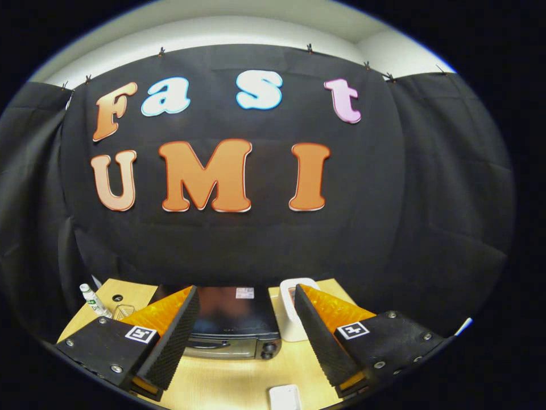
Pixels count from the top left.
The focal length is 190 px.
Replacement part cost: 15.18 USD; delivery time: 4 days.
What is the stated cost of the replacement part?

15.18 USD

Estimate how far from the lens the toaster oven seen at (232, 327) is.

0.297 meters

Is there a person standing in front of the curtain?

No, there is no person in front of the curtain.

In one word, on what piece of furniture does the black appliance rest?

Table

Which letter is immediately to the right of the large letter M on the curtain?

The letter I

